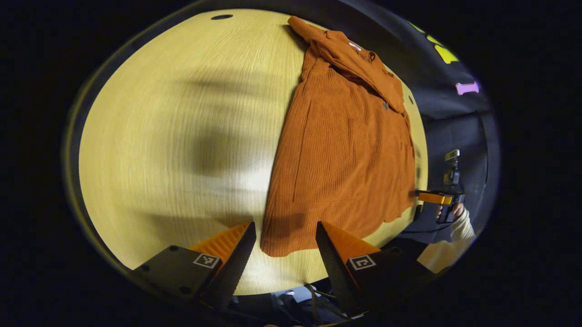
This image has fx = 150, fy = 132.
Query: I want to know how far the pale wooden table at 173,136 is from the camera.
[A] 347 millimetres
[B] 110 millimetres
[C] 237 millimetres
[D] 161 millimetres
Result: B
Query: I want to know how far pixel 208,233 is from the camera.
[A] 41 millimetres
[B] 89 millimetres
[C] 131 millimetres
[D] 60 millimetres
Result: C
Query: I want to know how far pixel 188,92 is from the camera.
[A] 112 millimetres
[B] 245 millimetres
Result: A
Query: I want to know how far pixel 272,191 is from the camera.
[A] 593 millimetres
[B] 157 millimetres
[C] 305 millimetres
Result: B
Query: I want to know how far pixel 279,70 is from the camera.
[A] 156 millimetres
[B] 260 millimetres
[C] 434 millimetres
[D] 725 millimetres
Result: A
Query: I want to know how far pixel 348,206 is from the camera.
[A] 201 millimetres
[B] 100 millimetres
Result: A
